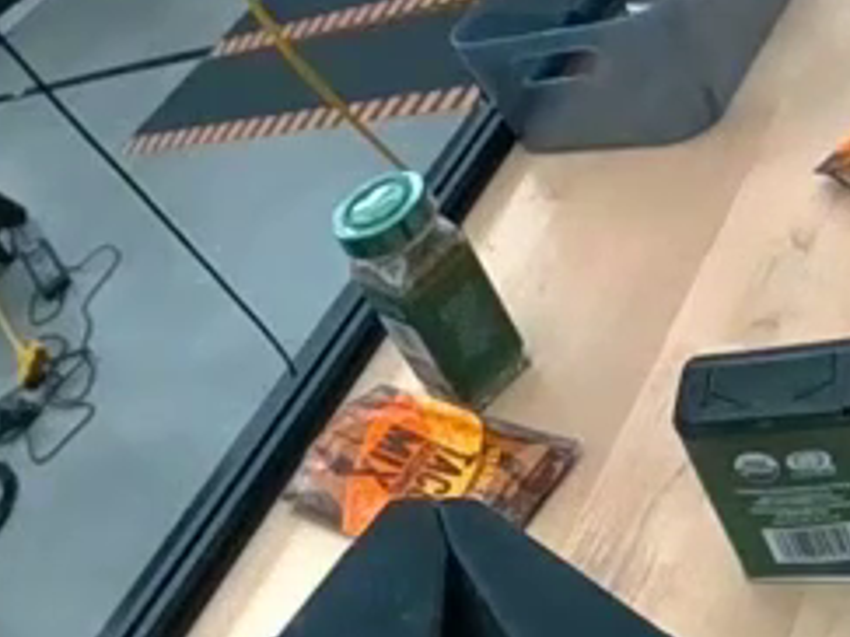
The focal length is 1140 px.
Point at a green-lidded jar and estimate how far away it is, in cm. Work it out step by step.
Position in the image: (418, 267)
Edges: (366, 183), (492, 397)
Apparent size = √((492 − 366)² + (397 − 183)²) = 248 px
Physical size ≈ 11.4 cm
Depth = focal length × physical size ÷ apparent size = 1140 × 11.4 ÷ 248 = 52.4 cm
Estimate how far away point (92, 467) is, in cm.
239.4
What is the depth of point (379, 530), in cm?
9.6
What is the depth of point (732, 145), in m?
0.575
